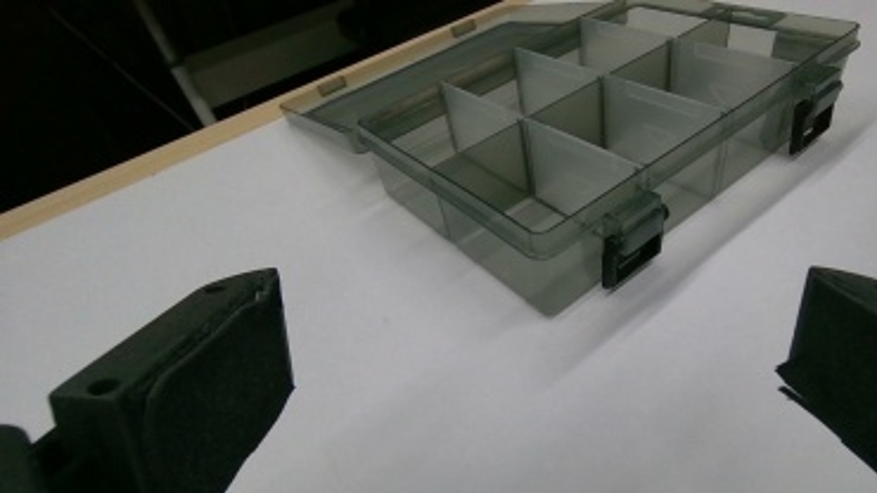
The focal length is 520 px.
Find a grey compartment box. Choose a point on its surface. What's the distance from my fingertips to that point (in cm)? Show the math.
Where the fingertips would meet: pixel (548, 293), depth: about 11.2 cm
Grey compartment box: pixel (501, 124), depth: about 23.2 cm
Forward = object depth - fingertip depth = 23.2 - 11.2 = 12.0 cm
Right of the fingertips: about -1.0 cm
Down from the fingertips: about -7.4 cm
Total distance = sqrt(forward^2 + right^2 + down^2) = sqrt(12.0^2 + (-1.0)^2 + (-7.4)^2) = 14.1 cm
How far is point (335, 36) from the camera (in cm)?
149.4
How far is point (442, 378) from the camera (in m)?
0.18
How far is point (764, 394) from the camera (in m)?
0.15
